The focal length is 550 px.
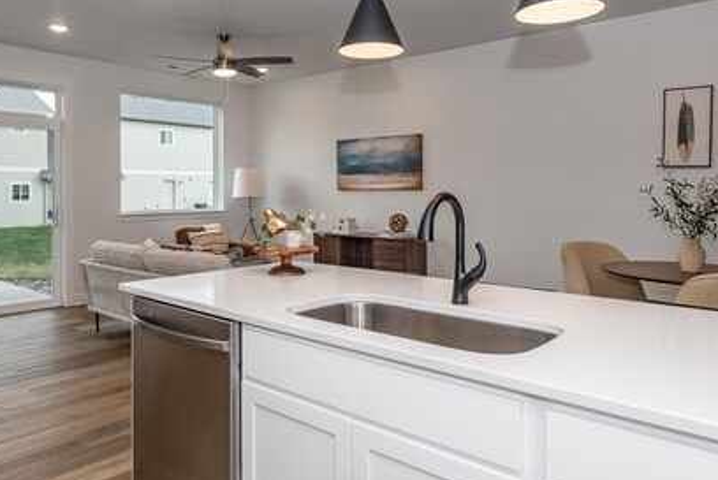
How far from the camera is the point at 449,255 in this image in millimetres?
6059

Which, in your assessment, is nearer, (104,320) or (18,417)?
(18,417)

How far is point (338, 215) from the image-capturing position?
6.98 m

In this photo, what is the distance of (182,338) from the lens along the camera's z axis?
195cm

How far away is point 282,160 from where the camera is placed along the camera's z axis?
7.49 metres

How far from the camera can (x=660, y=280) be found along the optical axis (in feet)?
10.9

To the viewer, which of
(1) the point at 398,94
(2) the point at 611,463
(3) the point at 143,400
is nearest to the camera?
(2) the point at 611,463

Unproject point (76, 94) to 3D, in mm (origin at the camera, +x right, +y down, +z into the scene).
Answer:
(-3143, -1624, 5854)

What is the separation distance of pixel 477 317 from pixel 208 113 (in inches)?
255

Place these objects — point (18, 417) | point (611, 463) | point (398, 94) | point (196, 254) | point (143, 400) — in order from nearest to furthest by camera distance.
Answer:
point (611, 463) < point (143, 400) < point (18, 417) < point (196, 254) < point (398, 94)

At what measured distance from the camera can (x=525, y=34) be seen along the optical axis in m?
5.20

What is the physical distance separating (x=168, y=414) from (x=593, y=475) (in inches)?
58.9

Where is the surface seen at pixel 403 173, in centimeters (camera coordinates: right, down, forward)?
(50, -77, 625)

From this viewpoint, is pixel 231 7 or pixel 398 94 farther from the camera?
pixel 398 94

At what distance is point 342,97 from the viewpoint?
675cm

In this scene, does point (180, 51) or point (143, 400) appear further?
point (180, 51)

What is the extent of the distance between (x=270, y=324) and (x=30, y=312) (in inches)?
202

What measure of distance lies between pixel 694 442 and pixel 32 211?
621 cm

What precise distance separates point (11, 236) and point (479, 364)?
5.78 m

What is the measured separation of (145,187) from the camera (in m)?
6.74

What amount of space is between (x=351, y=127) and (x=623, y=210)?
3200 mm

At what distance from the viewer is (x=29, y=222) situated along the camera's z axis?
18.6ft

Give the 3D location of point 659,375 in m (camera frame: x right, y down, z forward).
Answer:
(0.60, 0.27, 1.19)
